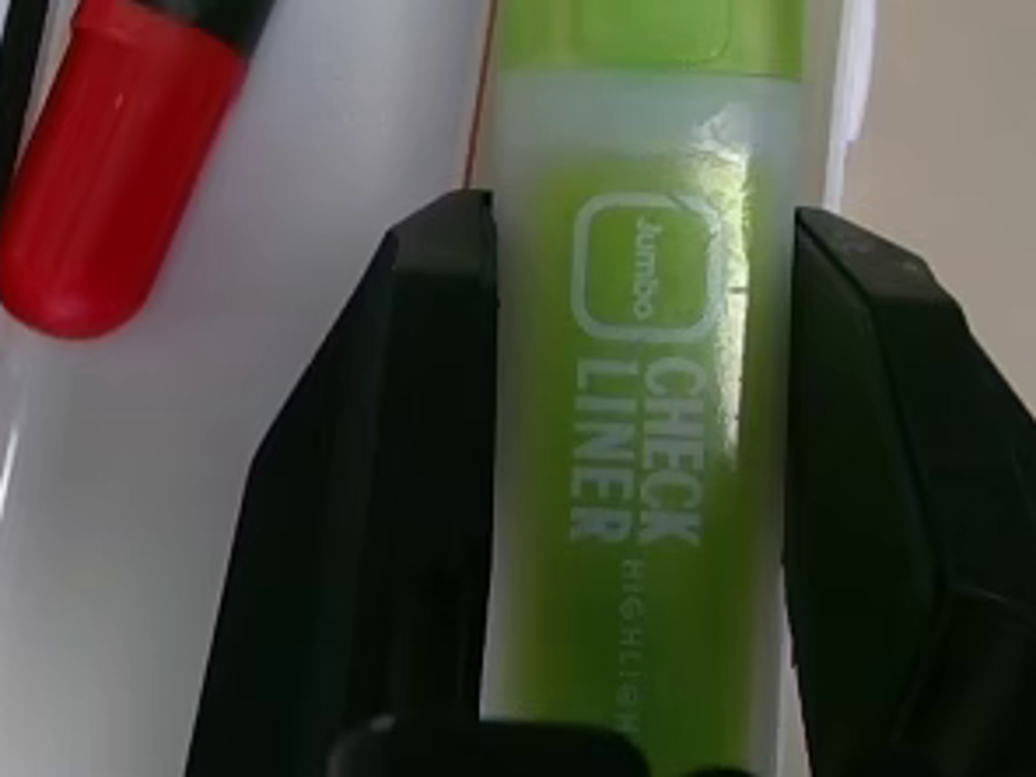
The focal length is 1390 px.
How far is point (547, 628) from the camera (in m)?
0.10
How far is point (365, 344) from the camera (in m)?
0.09
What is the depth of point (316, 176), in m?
0.14
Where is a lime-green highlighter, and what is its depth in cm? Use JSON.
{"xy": [649, 176], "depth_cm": 10.7}
